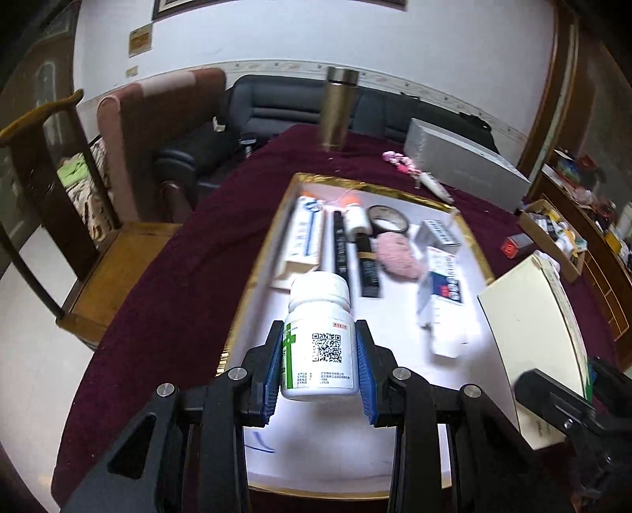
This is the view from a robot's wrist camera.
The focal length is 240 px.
Input: Which is the closer of the two, the gold-rimmed white tray at pixel [253, 276] or the surface at [345, 294]? Reply in plain English.
Output: Of the gold-rimmed white tray at pixel [253, 276] and the surface at [345, 294], the shallower in depth is the surface at [345, 294].
Input: The grey box at pixel [462, 166] to the surface at [162, 264], how far? Reply in plain English.
Output: The direct distance between the grey box at pixel [462, 166] and the surface at [162, 264] works out to 536mm.
Input: The metal flask at pixel [338, 111] is how far from the gold-rimmed white tray at pixel [253, 276]? Reply in plain English.
Output: Between the gold-rimmed white tray at pixel [253, 276] and the metal flask at pixel [338, 111], the distance is 400mm.
Input: What's the range from the camera to the surface at [278, 195]? Reply in plain English.
Output: From where the picture was taken, the surface at [278, 195] is about 313mm away.
Input: In terms of distance to the camera, which is greater: the metal flask at pixel [338, 111] or the toothpaste box at pixel [304, 241]? Reply in plain English.
Output: Of the metal flask at pixel [338, 111] and the toothpaste box at pixel [304, 241], the one sitting further away is the metal flask.
Input: Am I right that the surface at [162, 264] is closer to the camera than the white pill bottle at pixel [319, 336], or not?
Output: Nope.
